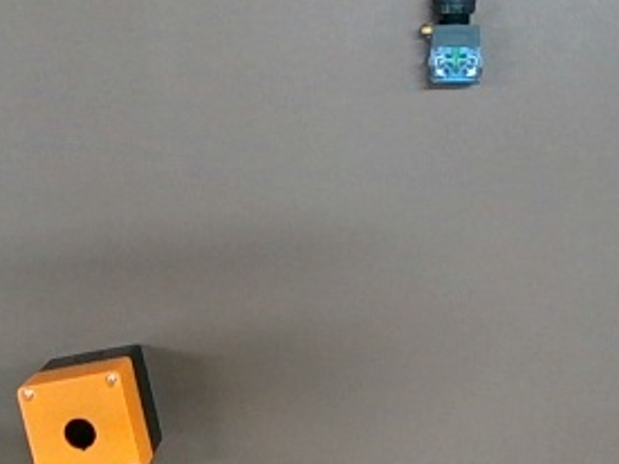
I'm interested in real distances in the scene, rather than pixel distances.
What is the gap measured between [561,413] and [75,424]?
0.344 m

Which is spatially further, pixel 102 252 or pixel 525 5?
pixel 102 252

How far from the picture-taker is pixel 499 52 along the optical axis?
592mm

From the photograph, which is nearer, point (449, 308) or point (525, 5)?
point (525, 5)

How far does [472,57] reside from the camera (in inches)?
22.35

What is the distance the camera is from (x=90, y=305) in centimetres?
64.1

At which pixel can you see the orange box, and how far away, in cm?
[84,422], 60.2 cm

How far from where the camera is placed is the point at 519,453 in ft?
2.102

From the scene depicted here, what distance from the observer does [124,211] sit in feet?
2.057

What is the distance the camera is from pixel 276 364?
640mm

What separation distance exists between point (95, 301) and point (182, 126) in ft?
0.472

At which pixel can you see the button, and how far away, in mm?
(454, 28), 566 mm

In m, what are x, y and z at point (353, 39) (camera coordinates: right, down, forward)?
(0.030, -0.134, 0.596)

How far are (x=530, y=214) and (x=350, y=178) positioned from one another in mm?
129

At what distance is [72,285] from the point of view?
639 mm

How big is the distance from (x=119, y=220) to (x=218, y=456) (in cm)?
18.9

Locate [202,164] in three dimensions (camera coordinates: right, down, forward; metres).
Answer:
(-0.075, -0.048, 0.618)

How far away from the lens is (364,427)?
64.4 cm
